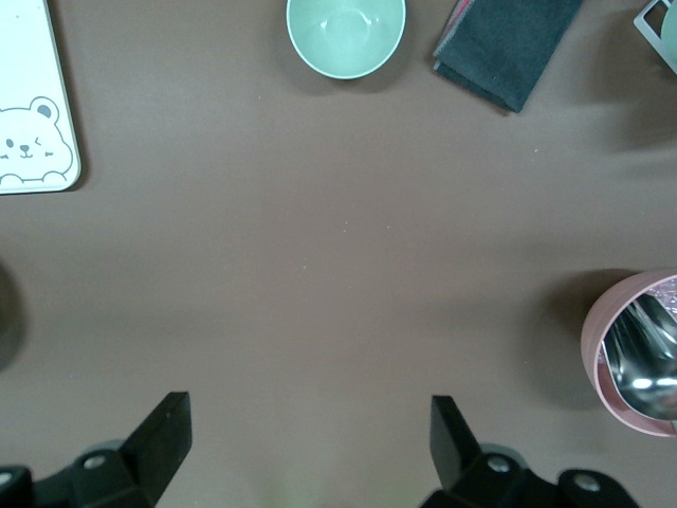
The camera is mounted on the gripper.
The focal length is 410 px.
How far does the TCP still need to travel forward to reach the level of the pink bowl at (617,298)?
roughly 0.275 m
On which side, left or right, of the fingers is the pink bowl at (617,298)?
right
